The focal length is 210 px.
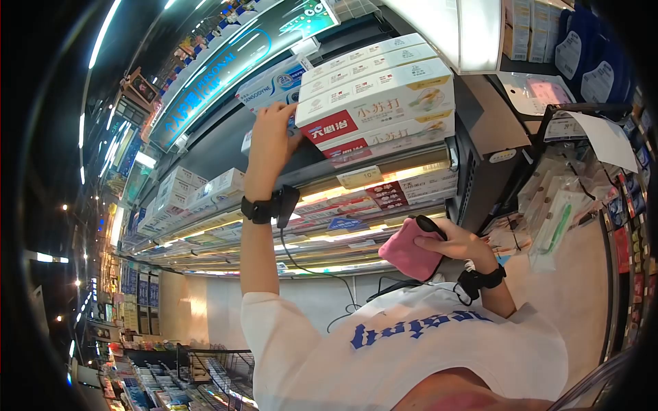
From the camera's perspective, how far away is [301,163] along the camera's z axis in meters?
0.362

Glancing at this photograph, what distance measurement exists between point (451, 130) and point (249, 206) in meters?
0.303

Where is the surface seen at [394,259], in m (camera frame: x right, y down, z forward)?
(0.094, 0.090, 0.373)

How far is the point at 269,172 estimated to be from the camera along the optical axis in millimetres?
279

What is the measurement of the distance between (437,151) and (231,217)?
44.5 centimetres

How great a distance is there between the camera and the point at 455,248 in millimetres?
314

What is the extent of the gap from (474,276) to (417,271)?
123 mm

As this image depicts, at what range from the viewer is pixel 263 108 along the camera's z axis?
1.045 feet

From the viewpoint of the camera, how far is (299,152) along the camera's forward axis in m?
0.383

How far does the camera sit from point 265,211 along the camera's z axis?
0.989ft

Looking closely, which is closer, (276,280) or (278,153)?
(278,153)

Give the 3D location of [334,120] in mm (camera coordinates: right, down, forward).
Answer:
(-11, -107, 232)

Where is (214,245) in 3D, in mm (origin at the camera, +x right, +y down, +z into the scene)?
(-570, 155, 793)

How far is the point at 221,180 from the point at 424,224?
388 millimetres

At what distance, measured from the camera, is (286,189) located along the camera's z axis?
0.324 m

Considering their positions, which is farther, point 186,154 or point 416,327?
point 186,154

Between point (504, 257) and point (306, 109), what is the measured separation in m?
0.814

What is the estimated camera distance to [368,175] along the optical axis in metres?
0.319

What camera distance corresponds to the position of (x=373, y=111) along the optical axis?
220 millimetres

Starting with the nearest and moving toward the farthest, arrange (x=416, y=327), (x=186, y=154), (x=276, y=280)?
(x=416, y=327), (x=276, y=280), (x=186, y=154)

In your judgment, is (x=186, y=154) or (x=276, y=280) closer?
(x=276, y=280)

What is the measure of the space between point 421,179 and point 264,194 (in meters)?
0.284

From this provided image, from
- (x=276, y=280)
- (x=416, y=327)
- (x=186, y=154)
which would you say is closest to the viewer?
(x=416, y=327)
